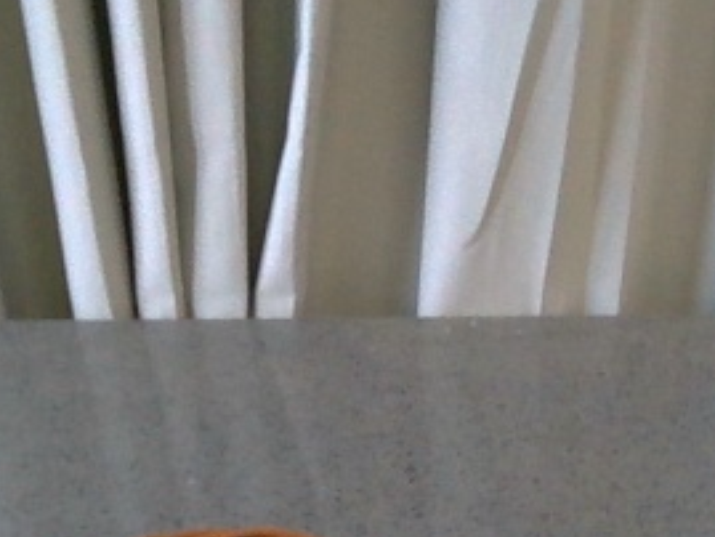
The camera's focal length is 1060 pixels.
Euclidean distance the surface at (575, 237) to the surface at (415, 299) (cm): 10.7
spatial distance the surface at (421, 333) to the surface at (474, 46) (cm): 17.4
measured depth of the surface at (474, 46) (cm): 55.6
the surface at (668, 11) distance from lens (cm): 57.1
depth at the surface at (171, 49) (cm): 59.5
